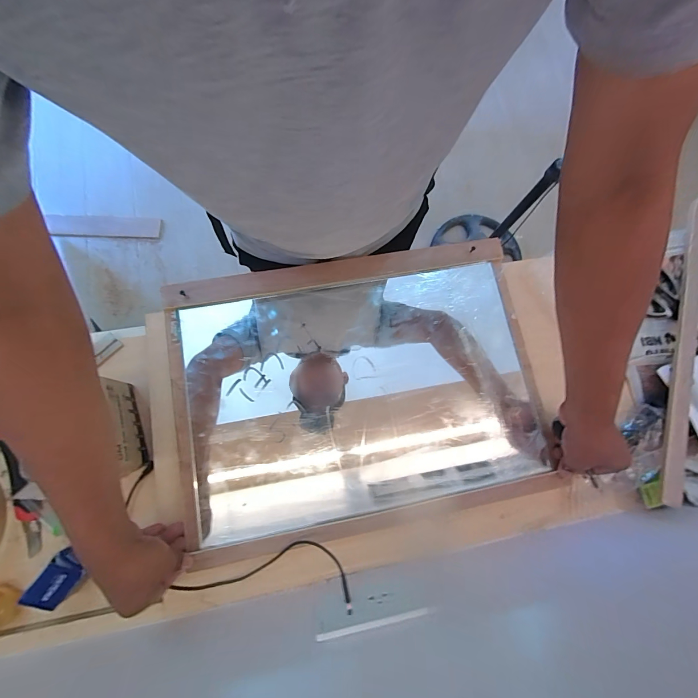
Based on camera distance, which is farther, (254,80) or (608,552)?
(608,552)

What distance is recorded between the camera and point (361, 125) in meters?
0.235

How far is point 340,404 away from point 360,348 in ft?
0.295

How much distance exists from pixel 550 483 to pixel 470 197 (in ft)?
4.343

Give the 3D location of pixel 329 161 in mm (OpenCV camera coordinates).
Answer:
(-16, -149, 262)

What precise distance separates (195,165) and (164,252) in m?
1.292

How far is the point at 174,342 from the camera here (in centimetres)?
48.8

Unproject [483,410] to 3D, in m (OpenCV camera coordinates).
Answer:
(0.203, 0.092, 0.495)

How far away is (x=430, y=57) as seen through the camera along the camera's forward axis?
19.9cm

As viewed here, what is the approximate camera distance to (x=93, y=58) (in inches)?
6.46

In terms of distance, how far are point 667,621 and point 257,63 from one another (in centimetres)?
135.0

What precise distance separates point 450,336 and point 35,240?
485 millimetres

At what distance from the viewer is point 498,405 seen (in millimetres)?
497

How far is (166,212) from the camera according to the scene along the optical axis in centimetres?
137.4

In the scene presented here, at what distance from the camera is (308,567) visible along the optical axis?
1.450ft

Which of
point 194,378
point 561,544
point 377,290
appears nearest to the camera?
point 194,378

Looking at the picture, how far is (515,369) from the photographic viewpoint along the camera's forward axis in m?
0.509

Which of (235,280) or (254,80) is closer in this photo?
(254,80)

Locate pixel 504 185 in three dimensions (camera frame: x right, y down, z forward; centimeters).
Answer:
(65.0, -68.5, 137.9)

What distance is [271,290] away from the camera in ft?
1.673

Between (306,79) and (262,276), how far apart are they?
1.112 feet

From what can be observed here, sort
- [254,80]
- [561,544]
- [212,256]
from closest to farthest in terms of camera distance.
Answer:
1. [254,80]
2. [561,544]
3. [212,256]
